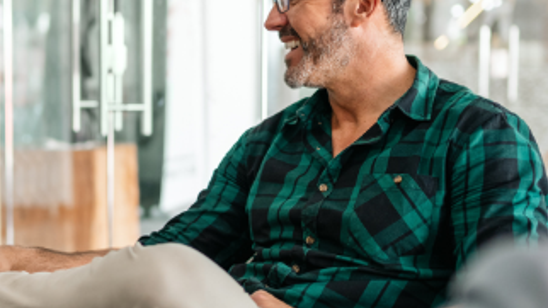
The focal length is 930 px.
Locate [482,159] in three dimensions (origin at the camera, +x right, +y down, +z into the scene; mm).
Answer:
(315, 9, 1465)

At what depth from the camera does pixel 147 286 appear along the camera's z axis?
3.65ft

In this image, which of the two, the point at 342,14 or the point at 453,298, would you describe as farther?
the point at 342,14

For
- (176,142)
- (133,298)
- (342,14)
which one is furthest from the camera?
(176,142)

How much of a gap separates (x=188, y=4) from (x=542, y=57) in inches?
52.7

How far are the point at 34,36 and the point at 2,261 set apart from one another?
2.36 metres

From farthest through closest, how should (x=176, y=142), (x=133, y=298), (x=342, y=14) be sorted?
(x=176, y=142) → (x=342, y=14) → (x=133, y=298)

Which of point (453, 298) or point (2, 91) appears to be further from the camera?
point (2, 91)

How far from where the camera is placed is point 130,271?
1.12 m

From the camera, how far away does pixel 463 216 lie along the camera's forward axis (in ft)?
4.76

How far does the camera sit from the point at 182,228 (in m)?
1.73

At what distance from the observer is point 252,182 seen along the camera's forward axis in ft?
5.76

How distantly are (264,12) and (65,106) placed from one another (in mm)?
952

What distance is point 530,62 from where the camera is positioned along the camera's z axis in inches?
144

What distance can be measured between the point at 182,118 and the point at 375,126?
194 cm

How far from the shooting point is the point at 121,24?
11.4ft

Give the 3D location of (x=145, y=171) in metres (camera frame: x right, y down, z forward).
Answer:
(-0.49, 0.06, 3.50)

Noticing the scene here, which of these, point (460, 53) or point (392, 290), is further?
point (460, 53)

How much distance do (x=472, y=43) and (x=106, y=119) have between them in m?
1.44

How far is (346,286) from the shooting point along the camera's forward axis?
1480mm

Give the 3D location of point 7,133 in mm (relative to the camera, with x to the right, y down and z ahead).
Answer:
(-1050, -83, 3599)

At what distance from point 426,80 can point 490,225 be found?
332 millimetres

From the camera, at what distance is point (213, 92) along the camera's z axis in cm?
336
